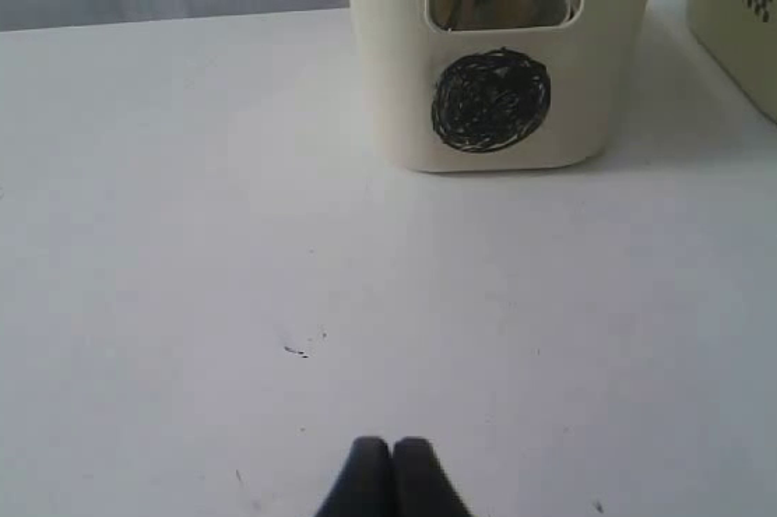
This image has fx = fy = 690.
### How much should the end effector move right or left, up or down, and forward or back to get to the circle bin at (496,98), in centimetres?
Shift 5.8 cm to the right, 4.6 cm up and 27.5 cm forward.

